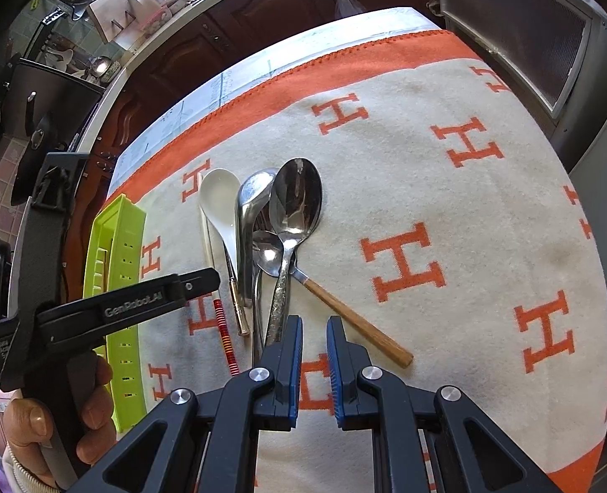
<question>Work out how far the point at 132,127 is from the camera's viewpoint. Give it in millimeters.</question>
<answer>646 mm.</answer>
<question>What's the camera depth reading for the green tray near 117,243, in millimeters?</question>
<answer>258 mm.</answer>
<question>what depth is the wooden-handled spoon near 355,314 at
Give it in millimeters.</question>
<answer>156 mm.</answer>
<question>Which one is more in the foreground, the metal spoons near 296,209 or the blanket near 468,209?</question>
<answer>The blanket.</answer>
